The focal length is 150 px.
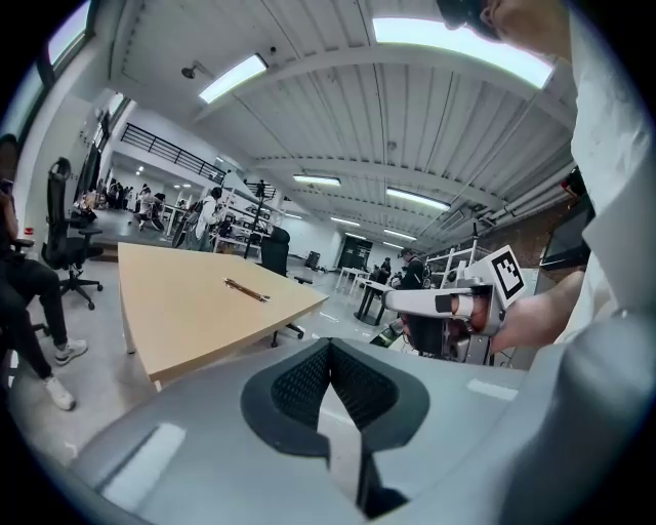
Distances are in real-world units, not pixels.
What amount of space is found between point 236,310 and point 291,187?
17.260ft

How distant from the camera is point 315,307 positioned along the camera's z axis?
0.897m

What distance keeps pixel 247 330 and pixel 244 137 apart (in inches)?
160.39

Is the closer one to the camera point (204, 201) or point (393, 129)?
point (393, 129)

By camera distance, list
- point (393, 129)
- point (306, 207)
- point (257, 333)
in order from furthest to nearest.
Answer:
point (306, 207), point (393, 129), point (257, 333)

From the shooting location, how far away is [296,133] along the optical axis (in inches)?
91.11

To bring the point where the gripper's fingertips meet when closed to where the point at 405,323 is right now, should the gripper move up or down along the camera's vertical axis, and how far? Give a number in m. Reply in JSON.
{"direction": "down", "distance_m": 0.039}

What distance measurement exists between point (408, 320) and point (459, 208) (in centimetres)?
408.8

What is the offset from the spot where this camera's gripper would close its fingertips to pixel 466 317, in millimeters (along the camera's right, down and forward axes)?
(173, 17, 43)

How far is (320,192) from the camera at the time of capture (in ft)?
15.961

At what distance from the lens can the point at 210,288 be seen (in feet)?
1.901

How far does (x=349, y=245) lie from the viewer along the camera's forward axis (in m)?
5.508

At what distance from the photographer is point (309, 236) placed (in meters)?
5.389

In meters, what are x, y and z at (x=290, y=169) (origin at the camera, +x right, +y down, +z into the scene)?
(-0.958, -2.503, 3.762)

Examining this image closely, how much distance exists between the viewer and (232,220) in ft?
11.673

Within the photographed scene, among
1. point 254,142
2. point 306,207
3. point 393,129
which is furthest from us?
point 306,207

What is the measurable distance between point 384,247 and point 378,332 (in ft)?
10.639

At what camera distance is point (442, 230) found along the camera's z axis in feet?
11.980

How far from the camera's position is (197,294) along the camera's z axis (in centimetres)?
48.4

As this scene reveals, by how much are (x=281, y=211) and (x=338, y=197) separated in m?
1.937

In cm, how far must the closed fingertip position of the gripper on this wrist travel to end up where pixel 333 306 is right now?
341.2

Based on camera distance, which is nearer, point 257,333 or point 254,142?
point 257,333

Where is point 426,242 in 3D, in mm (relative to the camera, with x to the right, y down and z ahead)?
(3371, -676, 4659)

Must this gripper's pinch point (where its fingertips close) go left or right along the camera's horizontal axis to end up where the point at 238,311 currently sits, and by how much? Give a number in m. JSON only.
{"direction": "left", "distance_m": 0.326}

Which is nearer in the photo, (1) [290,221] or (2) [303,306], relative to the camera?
(2) [303,306]

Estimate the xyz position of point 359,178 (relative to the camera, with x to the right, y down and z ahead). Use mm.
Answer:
(768, -1953, 3322)

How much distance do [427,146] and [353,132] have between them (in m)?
1.124
